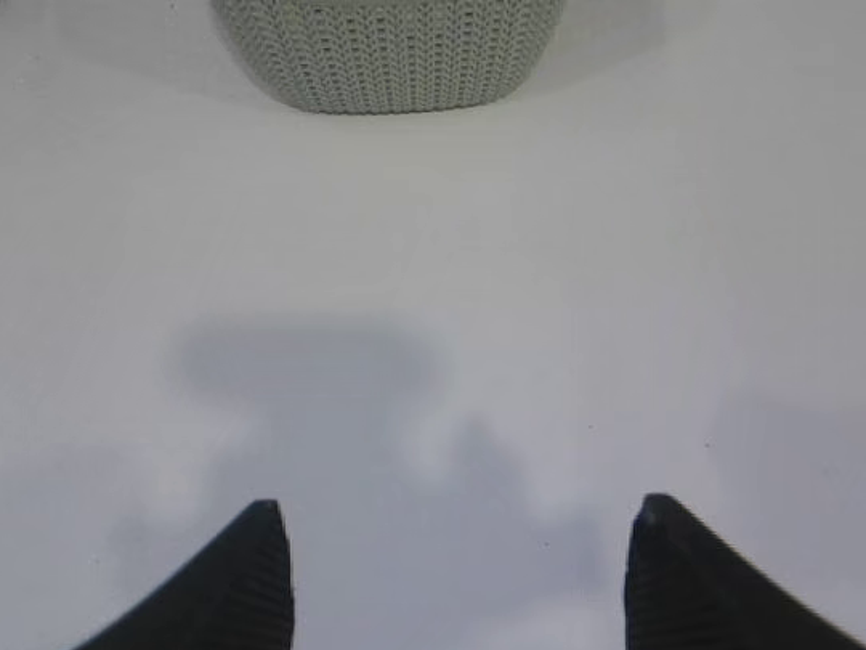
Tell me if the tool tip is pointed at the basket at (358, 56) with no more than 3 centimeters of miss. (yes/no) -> no
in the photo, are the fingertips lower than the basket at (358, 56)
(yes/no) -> yes
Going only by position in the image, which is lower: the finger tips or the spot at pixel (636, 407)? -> the finger tips
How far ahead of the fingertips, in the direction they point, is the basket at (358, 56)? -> about 22.3 centimeters
